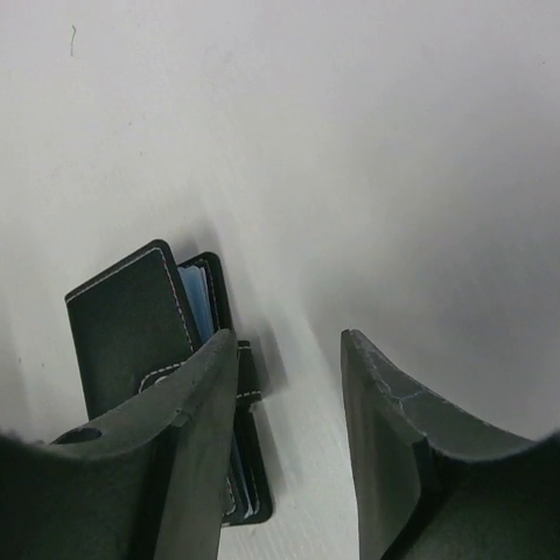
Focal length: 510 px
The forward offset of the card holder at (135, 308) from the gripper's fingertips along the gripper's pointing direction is 1.4 inches.
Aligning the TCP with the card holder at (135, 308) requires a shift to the left.
